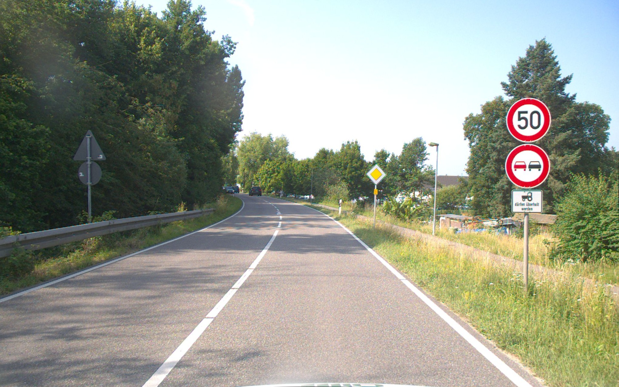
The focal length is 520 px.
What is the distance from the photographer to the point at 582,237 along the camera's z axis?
14521 mm

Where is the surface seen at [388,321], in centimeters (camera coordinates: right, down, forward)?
(94, 158, 663)

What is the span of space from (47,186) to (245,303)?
19.5m

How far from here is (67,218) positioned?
1083 inches

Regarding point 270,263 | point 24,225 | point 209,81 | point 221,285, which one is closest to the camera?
point 221,285

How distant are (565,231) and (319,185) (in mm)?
61247

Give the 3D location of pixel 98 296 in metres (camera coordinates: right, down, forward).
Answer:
(-3.28, 1.54, 7.89)

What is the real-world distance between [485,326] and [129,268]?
24.6ft

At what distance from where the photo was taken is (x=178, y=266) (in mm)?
11201

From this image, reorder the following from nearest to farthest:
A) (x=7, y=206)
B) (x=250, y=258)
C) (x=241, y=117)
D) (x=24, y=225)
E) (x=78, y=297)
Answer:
(x=78, y=297), (x=250, y=258), (x=7, y=206), (x=24, y=225), (x=241, y=117)

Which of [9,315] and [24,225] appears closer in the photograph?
[9,315]

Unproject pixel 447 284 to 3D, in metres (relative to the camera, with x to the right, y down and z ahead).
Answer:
(2.19, 1.49, 8.60)

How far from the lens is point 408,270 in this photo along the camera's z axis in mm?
10725

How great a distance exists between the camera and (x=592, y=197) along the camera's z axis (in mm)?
14028

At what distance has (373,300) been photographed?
26.0 feet

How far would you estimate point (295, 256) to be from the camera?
1333 cm

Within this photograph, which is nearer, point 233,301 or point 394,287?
point 233,301

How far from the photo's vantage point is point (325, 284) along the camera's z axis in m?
9.34

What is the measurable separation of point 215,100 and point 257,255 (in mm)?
34795

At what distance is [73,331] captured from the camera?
5898mm

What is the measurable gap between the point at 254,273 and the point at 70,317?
415 centimetres

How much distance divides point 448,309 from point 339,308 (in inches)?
62.1

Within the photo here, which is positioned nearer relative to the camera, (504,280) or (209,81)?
(504,280)
